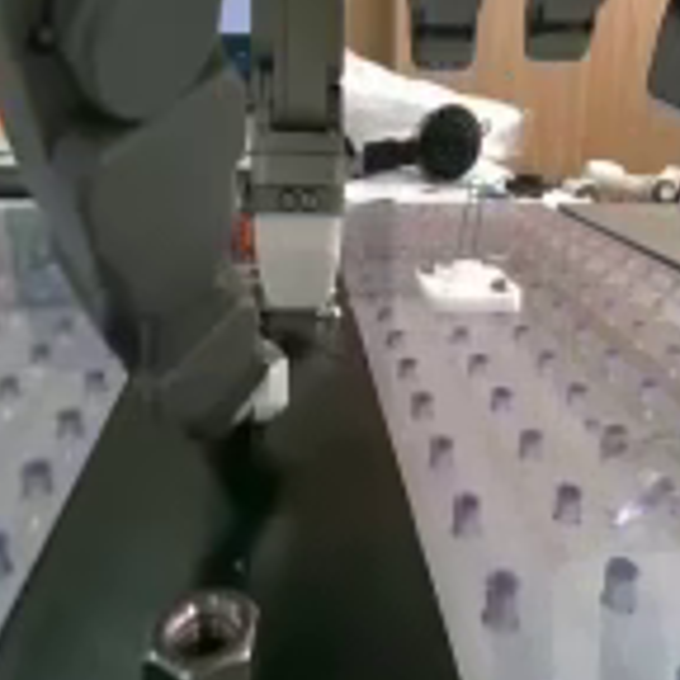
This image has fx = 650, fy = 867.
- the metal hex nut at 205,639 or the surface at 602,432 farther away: surface at 602,432
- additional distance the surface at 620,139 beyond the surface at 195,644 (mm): 2621
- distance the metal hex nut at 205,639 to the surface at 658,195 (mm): 2813
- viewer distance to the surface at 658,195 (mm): 2521
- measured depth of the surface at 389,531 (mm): 126
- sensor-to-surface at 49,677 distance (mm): 99
